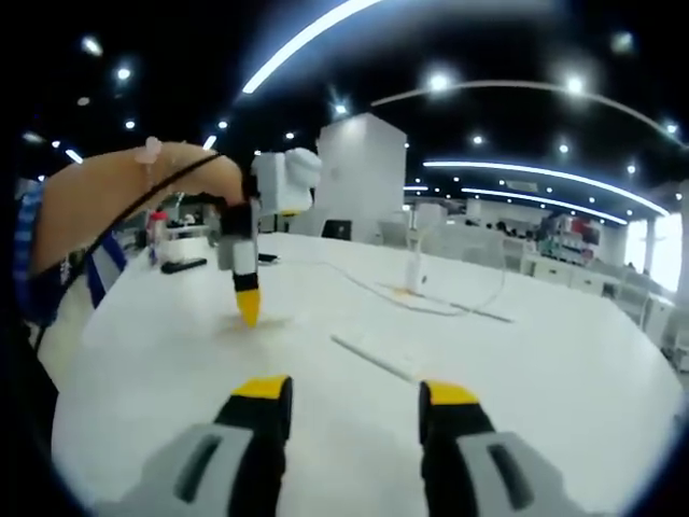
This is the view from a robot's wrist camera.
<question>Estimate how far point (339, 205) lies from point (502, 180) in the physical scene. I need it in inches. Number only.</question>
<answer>154.4</answer>
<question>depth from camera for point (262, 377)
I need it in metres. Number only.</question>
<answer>0.170</answer>
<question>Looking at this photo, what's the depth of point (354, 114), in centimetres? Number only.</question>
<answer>296.5</answer>
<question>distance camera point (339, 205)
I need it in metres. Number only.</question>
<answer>3.314</answer>
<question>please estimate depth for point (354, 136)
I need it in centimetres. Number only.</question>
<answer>293.3</answer>
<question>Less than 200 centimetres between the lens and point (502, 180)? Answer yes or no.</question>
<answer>no</answer>
